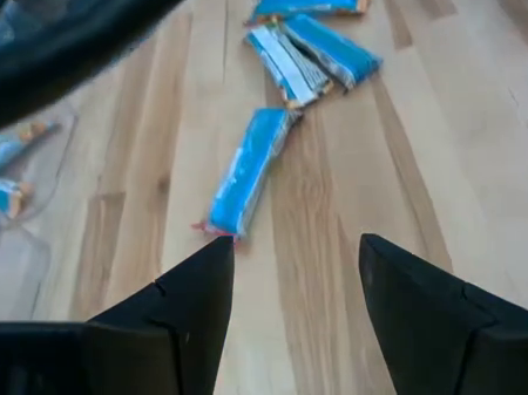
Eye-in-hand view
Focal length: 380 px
Question: side-to-side offset of the blue bar at (249, 174) from fingertips
A rough figure will do.
Answer: Left: 2 centimetres.

Question: Depth to the blue bar at (249, 174), please. A rough figure will do.
Answer: 28 centimetres.

